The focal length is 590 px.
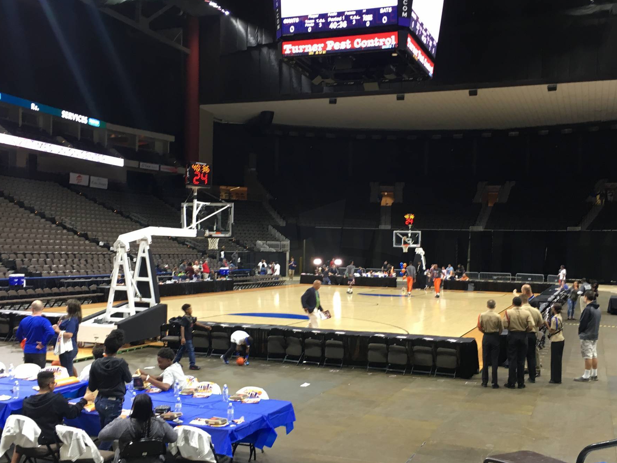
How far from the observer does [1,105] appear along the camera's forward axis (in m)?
30.3

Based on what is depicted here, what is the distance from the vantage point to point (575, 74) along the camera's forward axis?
28.8m

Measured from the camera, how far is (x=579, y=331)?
1032 cm

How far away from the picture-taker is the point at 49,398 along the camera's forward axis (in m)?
5.82

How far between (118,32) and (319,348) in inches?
1127

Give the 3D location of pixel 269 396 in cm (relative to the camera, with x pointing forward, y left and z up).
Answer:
(962, 65, -274)

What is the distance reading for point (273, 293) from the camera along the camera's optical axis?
94.5 feet

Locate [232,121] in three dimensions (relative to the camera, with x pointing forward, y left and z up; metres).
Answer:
(43.06, 5.51, 7.97)

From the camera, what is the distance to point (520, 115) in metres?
37.9

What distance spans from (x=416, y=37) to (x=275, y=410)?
465 inches

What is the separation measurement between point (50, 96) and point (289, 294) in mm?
16030

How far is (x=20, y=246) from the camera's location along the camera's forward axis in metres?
24.2

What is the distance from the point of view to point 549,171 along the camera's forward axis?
4159cm

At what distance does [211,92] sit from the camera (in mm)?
37155

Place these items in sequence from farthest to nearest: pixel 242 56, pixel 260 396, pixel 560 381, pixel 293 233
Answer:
1. pixel 293 233
2. pixel 242 56
3. pixel 560 381
4. pixel 260 396

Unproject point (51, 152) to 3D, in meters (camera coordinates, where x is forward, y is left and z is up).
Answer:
(30.06, 12.94, 3.94)

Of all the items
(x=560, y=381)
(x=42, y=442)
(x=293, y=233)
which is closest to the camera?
(x=42, y=442)

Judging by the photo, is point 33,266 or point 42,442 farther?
point 33,266

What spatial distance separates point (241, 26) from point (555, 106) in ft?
63.2

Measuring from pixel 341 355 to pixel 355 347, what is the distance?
0.33 meters

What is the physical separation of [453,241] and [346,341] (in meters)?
30.0

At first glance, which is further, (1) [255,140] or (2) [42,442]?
(1) [255,140]
